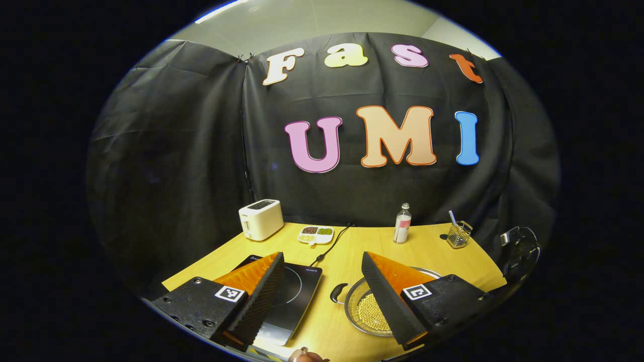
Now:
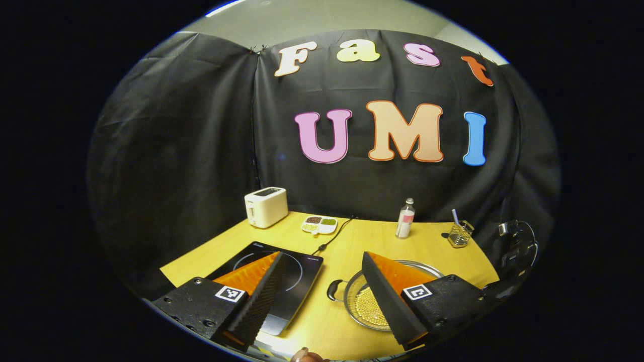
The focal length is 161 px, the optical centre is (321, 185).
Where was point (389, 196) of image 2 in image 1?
[384, 202]
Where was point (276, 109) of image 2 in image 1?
[266, 119]
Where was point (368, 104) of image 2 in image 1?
[358, 110]
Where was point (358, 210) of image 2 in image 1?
[354, 218]
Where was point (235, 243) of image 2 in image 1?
[233, 257]
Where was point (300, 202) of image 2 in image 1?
[295, 213]
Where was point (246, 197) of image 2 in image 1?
[240, 211]
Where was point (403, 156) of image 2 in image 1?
[396, 160]
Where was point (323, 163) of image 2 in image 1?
[316, 173]
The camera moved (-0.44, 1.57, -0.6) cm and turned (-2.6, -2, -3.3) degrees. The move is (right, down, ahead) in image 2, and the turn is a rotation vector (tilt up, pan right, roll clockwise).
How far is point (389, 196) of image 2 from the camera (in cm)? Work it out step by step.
Match in image 1: (384, 202)
Lens distortion: small
Without the rotation = (384, 202) rotated by (2.6, 2, 3.3) degrees = (389, 199)
Parallax in y = 199 - 196 = 3 px, too small to triangulate
Depth ≈ 70.1 cm
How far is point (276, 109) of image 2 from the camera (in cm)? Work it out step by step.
Match in image 1: (266, 119)
Lens distortion: too large to triangulate
Depth ≈ 79.4 cm
